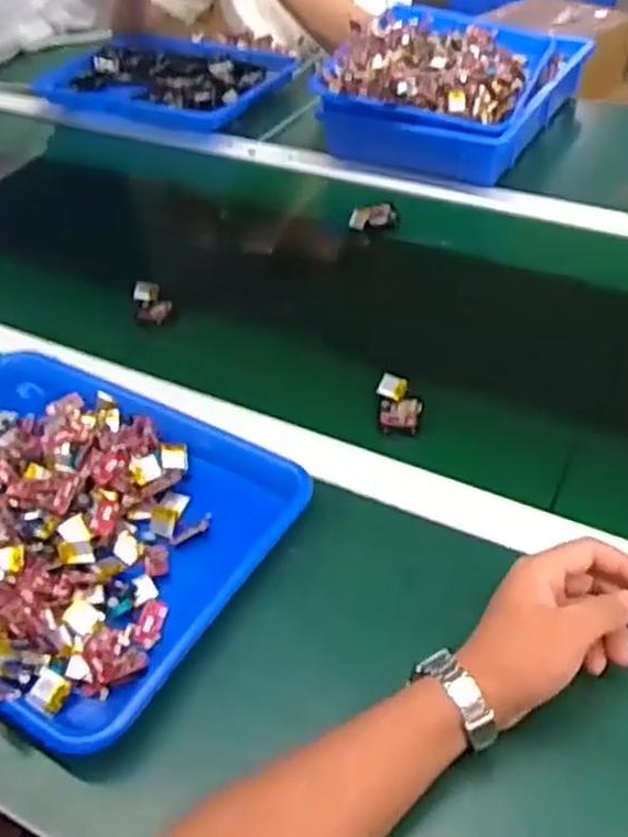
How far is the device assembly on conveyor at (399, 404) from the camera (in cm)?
67.8
